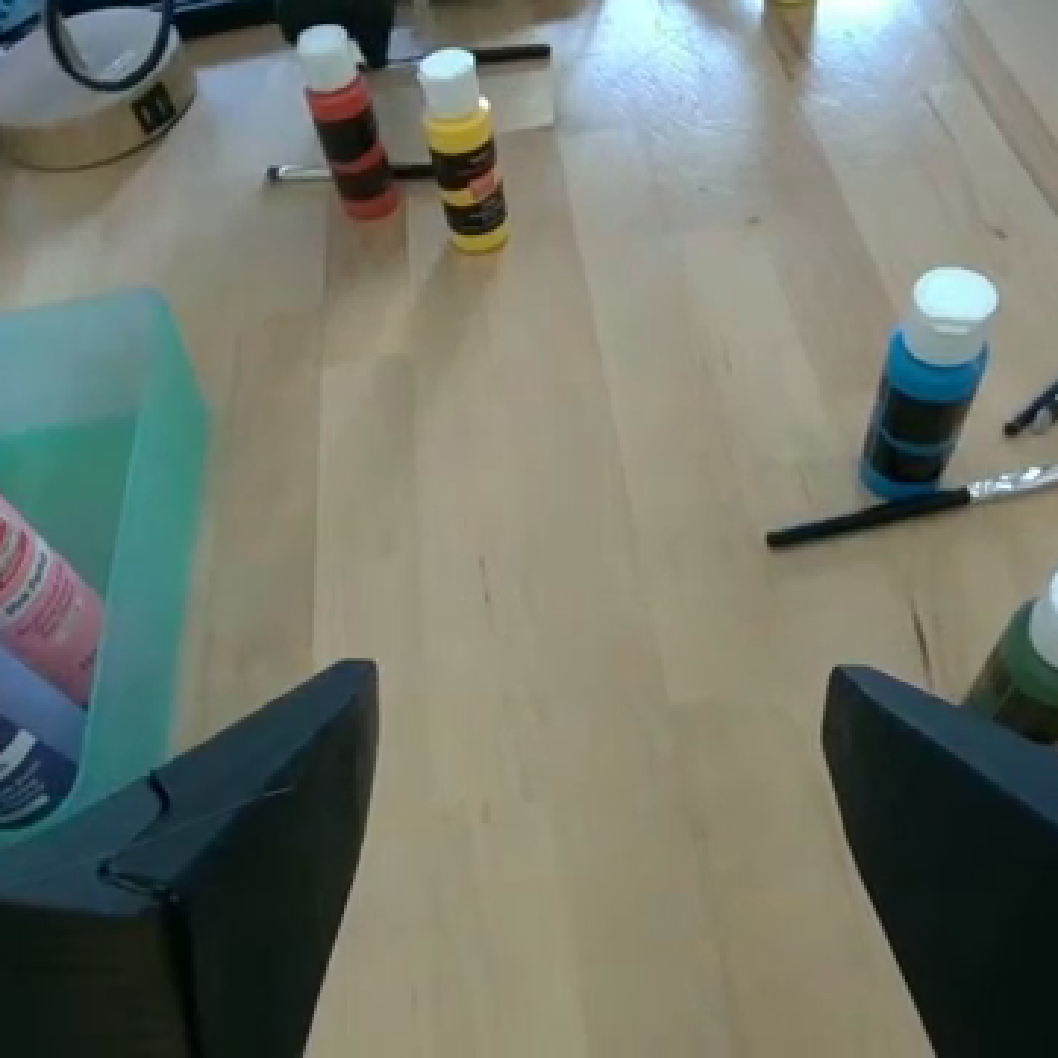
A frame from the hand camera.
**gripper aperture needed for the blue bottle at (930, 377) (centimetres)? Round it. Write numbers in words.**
three centimetres

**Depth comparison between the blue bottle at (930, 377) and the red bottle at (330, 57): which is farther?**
the red bottle

